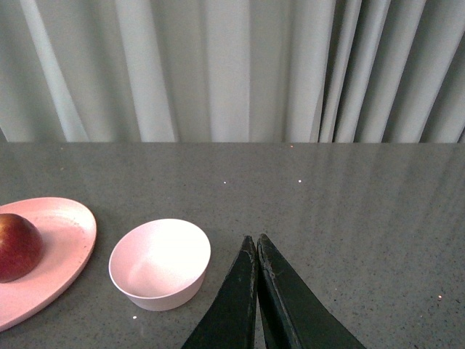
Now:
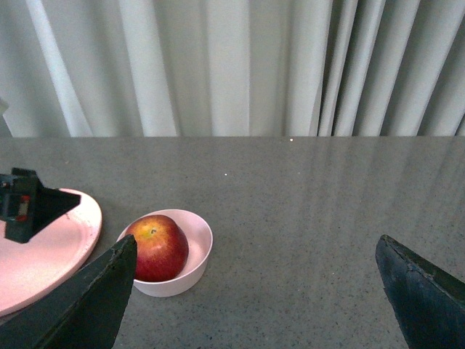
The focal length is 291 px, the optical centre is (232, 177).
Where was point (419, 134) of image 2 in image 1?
[422, 141]
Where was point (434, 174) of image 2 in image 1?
[438, 183]
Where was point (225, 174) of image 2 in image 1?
[224, 182]
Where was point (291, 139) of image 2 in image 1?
[292, 146]
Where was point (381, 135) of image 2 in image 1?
[383, 142]
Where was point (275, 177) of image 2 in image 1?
[276, 186]
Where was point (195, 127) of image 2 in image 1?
[194, 132]
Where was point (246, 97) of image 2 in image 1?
[246, 103]
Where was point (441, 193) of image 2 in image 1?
[445, 203]
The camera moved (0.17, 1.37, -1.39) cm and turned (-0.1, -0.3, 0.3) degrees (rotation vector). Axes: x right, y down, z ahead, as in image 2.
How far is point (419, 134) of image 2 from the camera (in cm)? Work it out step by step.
Same point in image 1: (422, 141)
Lens distortion: small
With the camera's turn undone = (422, 141) rotated by (0.1, 0.3, -0.3) degrees = (424, 139)
Shift in x = 424 − 419 = 5 px, too small to triangulate
Depth ≈ 72.1 cm
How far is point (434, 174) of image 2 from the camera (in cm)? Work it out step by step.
Same point in image 1: (438, 183)
Lens distortion: small
With the camera's turn undone = (438, 183) rotated by (0.1, 0.3, -0.3) degrees = (440, 181)
Shift in y = 181 − 174 = 7 px, too small to triangulate
Depth ≈ 56.8 cm
